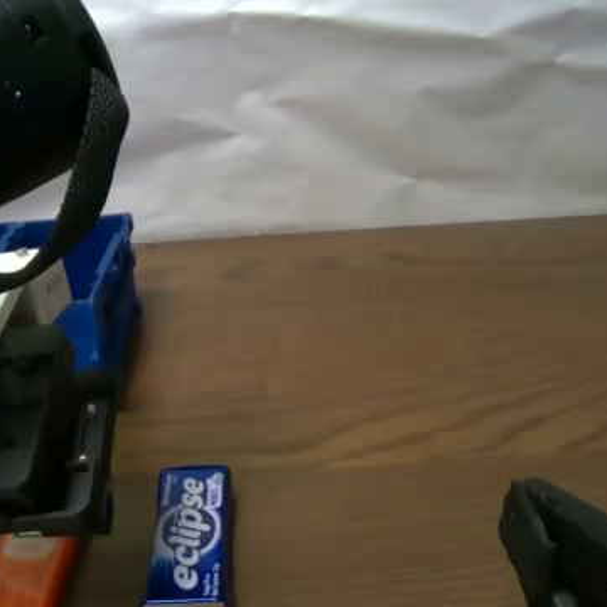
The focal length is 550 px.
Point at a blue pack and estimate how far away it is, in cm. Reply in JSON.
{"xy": [191, 535], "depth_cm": 25.9}
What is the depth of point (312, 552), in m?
0.272
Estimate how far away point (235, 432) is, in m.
0.348
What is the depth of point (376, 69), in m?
0.514
